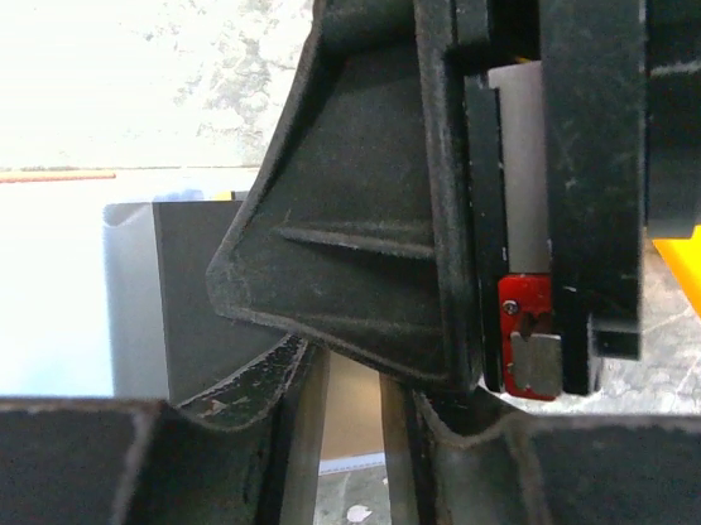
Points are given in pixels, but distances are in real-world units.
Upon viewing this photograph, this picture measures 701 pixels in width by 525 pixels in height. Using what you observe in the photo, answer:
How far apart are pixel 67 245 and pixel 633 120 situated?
0.486ft

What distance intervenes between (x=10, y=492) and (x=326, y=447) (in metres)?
0.135

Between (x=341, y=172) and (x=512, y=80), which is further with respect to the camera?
(x=341, y=172)

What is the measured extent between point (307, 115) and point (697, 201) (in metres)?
0.065

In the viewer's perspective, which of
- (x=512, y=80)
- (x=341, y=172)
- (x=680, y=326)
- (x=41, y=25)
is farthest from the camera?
(x=680, y=326)

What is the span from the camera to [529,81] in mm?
63

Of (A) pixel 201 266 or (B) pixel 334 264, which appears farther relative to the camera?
(A) pixel 201 266

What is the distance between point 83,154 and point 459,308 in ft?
0.411

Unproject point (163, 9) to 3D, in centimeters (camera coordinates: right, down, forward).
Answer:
(-5.7, -7.7, 14.9)

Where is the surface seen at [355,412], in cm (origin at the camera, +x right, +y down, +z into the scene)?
(0.2, 4.8, 15.8)

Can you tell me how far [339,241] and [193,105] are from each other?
0.285 ft

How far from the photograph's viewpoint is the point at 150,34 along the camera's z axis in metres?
0.149

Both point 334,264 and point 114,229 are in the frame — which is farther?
point 114,229

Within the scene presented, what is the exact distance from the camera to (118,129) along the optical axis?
0.148m

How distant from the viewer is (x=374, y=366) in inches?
3.66

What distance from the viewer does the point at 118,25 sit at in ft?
0.480

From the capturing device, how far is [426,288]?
0.290 ft

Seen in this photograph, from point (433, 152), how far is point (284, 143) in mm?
39

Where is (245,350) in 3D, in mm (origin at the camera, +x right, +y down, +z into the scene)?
(-31, 26, 149)

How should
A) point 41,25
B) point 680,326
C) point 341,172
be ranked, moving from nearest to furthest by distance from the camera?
point 341,172
point 41,25
point 680,326

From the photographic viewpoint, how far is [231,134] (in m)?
0.157

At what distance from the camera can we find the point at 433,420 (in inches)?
2.69

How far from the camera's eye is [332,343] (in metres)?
0.101
